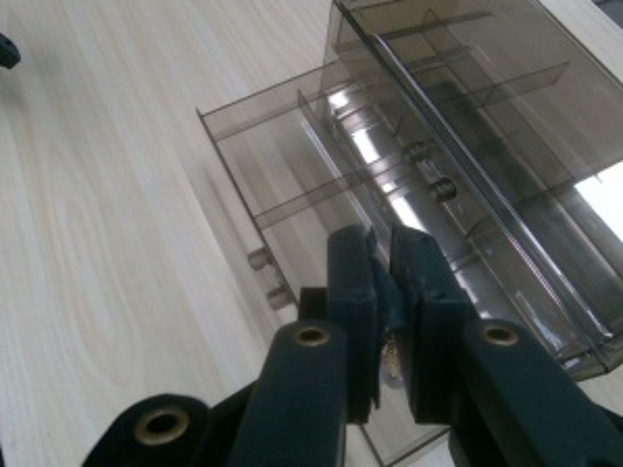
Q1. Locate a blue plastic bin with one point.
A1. Not in frame

Q2. Can you see the pulled-out drawer? Write 1 for yes and 0 for no.
A2. 1

Q3. Compare the depth of the spot at pixel (426, 174) and the spot at pixel (109, 53). Which is farther?
A3. The spot at pixel (109, 53)

